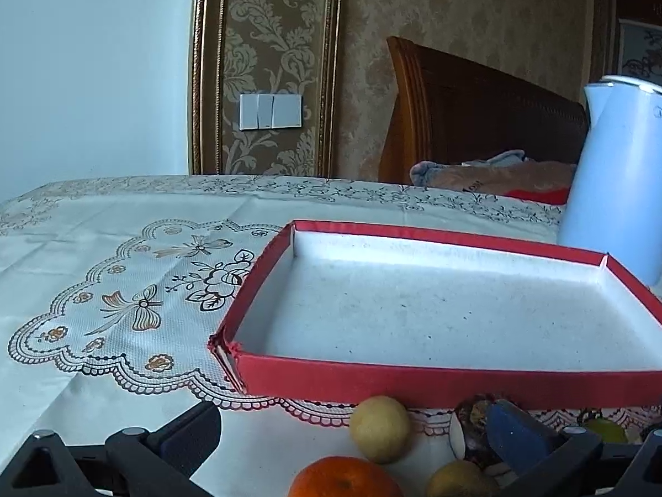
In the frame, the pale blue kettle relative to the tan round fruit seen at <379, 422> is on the right.
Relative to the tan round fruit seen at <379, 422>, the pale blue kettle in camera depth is farther.
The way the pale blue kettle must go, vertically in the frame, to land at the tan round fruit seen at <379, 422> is down.
